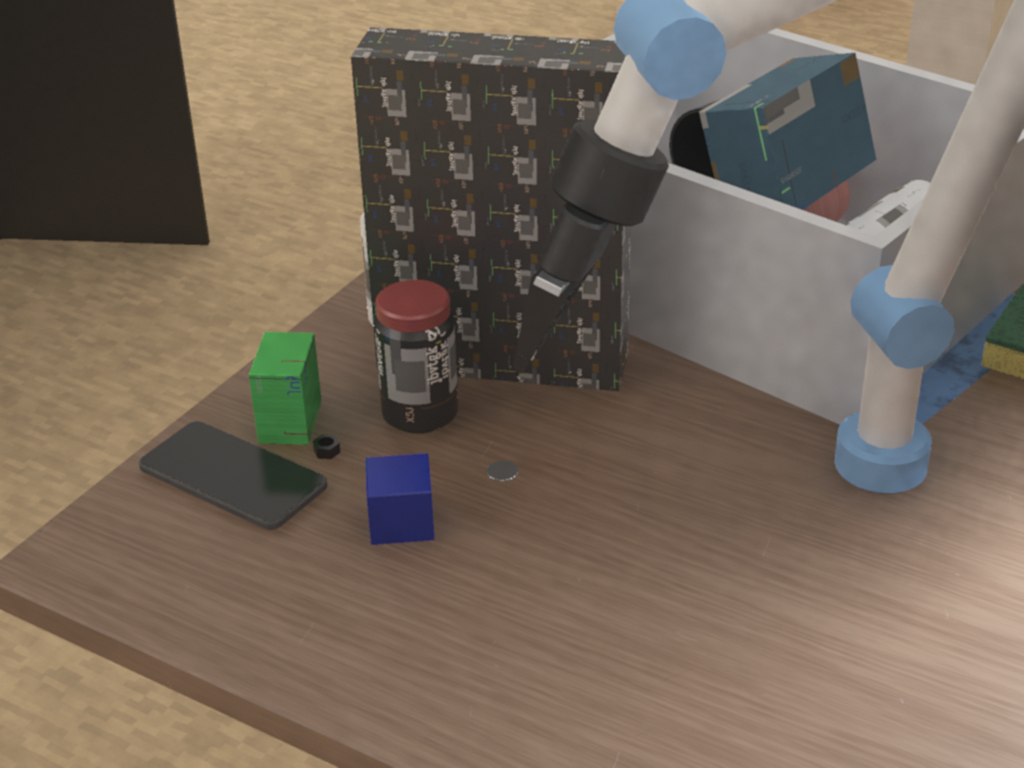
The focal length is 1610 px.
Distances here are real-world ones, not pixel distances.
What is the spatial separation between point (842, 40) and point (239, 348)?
75.18 inches

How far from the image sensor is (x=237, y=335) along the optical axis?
3020 millimetres

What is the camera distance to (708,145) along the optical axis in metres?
1.341

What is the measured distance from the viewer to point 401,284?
1.272m

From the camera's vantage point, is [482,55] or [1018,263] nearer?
[482,55]

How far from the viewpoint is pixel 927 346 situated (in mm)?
1154

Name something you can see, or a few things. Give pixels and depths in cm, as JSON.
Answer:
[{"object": "box", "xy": [486, 189], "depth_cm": 125.5}, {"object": "jar", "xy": [416, 356], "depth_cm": 125.0}]

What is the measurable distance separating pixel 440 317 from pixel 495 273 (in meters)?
0.078

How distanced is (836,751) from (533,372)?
450 millimetres

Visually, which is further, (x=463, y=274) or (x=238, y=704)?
(x=463, y=274)

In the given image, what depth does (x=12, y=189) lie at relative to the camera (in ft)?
10.701

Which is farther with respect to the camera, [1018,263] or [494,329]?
[1018,263]

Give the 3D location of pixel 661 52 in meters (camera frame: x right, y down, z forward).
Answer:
(0.091, -0.201, 0.976)

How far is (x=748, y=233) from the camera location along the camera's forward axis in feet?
4.167

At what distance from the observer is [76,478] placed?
2.675 meters

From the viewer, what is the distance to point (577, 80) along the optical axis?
1.187 meters

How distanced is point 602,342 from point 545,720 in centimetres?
37.5

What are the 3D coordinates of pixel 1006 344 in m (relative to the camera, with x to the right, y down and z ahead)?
(0.410, -0.033, 1.334)
